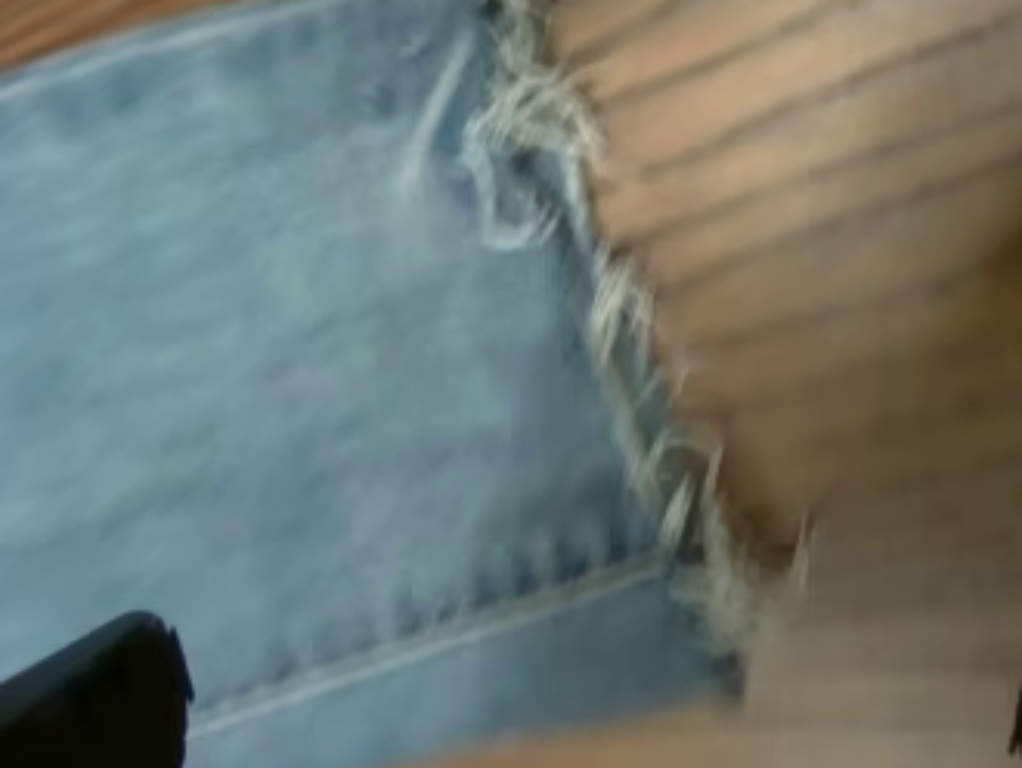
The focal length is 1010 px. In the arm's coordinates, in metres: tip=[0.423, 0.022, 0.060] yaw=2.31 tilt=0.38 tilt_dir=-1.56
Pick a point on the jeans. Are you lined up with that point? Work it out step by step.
Jeans: pixel (153, 336)
Spot straight below the gripper: (725, 453)
Offset right in the image ~ -0.110 m
Offset up in the image ~ 0.012 m
Image right, in the arm's axes = (cos(yaw), sin(yaw)) = (cos(2.31), sin(2.31)) = (-0.674, 0.739)
Image up, in the arm's axes = (-sin(yaw), cos(yaw)) = (-0.739, -0.674)
Move = offset right * image right + offset up * image up = -0.110 * (-0.674, 0.739) + 0.012 * (-0.739, -0.674) = (0.065, -0.089) m
Target = tip + move = (0.423, 0.022) + (0.065, -0.089) = (0.488, -0.067) m
Distance to move = sqrt(0.065**2 + (-0.089)**2) = 0.110 m
Lined up (within 0.02 m)? 0.110 >= 0.02, so no
